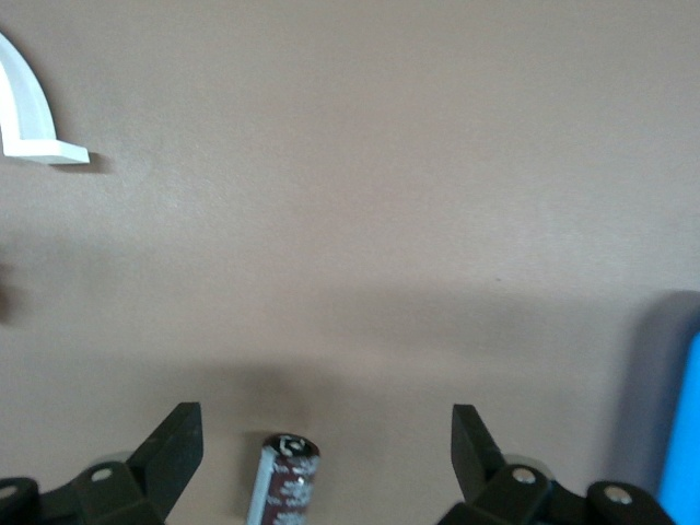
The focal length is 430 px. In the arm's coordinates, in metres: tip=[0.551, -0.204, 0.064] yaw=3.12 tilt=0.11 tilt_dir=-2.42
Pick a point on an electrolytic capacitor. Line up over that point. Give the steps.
Electrolytic capacitor: pixel (288, 465)
Going straight down, the gripper lands at: (324, 378)
Error right in the image: about -0.018 m
Error up in the image: about -0.033 m
Image right, in the arm's axes = (cos(yaw), sin(yaw)) = (cos(3.12), sin(3.12)) = (-1.000, 0.022)
Image up, in the arm's axes = (-sin(yaw), cos(yaw)) = (-0.022, -1.000)
Move = error right * image right + error up * image up = -0.018 * (-1.000, 0.022) + (-0.033) * (-0.022, -1.000) = (0.019, 0.033) m
Goal = tip + move = (0.551, -0.204) + (0.019, 0.033) = (0.570, -0.171) m
Length of the move = sqrt(0.019^2 + 0.033^2) = 0.038 m
Lined up already (within 0.02 m)? 0.038 >= 0.02, so no
